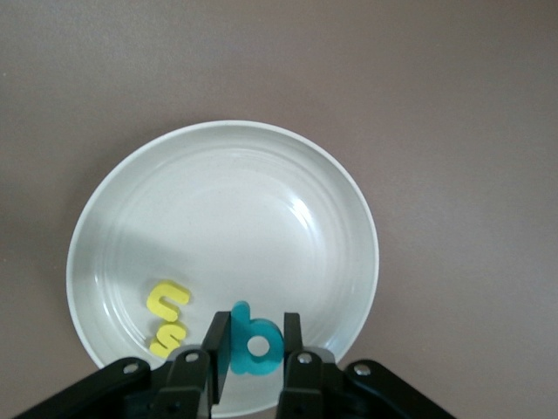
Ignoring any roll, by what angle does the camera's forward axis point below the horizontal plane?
About 74 degrees.

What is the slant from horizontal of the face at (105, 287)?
About 30 degrees.

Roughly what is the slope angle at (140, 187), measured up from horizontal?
About 34 degrees.

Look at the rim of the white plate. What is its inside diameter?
About 18.4 centimeters.

